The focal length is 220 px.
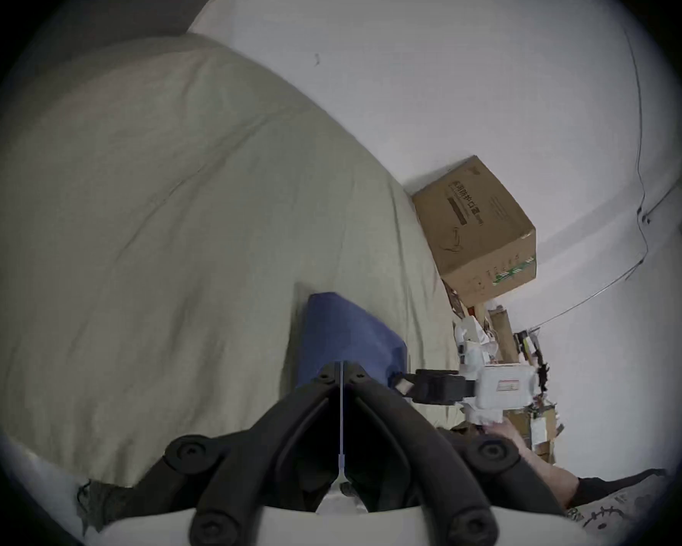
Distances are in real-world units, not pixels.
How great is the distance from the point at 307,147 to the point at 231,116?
207mm

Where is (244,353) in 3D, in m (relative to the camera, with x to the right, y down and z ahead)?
(-0.089, 0.074, 0.179)

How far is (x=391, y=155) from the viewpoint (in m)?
1.034

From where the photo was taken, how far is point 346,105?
0.805 meters

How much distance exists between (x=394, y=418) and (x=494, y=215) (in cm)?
106.6

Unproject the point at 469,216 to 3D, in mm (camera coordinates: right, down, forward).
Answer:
(622, -274, 915)

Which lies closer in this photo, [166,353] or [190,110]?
[166,353]

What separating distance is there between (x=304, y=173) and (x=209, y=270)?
0.298m

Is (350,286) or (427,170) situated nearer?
(350,286)

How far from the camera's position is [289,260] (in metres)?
0.276

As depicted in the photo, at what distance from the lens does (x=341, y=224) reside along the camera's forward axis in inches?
16.60

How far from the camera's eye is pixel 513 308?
2014mm

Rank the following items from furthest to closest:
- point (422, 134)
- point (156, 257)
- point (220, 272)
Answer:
point (422, 134)
point (220, 272)
point (156, 257)

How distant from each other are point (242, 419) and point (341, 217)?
379mm

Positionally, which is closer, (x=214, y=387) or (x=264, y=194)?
(x=214, y=387)

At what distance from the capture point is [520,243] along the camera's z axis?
722mm

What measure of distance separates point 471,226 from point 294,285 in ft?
3.109

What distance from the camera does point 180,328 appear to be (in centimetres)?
14.5

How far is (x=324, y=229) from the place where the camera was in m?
0.368

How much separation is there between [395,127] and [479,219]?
601mm

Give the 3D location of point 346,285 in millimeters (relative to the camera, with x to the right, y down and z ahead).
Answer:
(8, 20, 345)

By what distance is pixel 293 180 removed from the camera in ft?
1.189

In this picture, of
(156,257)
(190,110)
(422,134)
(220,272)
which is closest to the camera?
(156,257)
